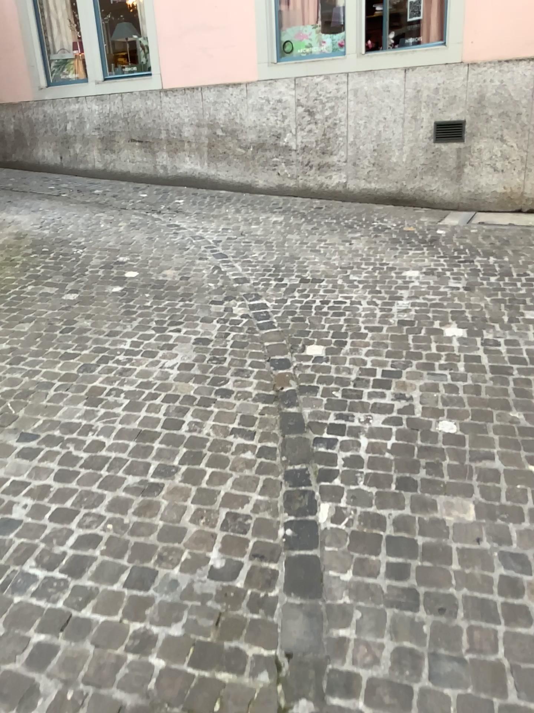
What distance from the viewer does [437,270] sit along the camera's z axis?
4.24 m

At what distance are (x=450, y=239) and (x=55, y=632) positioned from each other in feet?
13.9

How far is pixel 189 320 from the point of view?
3.62 m

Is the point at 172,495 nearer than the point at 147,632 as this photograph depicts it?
No

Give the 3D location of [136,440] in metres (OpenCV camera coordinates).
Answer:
(-0.55, 0.39, 2.51)

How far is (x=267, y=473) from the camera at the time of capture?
2.29 meters

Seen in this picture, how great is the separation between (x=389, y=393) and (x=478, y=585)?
113cm

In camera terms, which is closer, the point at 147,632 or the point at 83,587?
the point at 147,632

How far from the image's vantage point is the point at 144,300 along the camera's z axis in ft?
12.9

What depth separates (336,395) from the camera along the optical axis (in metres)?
2.78

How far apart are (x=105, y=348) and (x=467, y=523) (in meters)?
2.14

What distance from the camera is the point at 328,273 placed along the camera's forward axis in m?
4.32

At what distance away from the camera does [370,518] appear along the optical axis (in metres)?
2.04

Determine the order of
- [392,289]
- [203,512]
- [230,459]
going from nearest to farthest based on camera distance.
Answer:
[203,512], [230,459], [392,289]

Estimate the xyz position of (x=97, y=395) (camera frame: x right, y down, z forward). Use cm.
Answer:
(-81, 23, 284)

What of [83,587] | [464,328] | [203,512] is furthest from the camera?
[464,328]

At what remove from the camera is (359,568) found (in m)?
1.84

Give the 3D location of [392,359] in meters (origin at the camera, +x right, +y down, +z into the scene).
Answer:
(0.65, 0.05, 3.05)

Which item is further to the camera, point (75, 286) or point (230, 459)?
point (75, 286)

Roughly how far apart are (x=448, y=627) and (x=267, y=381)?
151cm

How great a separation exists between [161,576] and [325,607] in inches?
20.4

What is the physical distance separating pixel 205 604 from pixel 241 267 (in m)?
3.06

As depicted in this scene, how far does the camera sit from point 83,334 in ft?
11.4
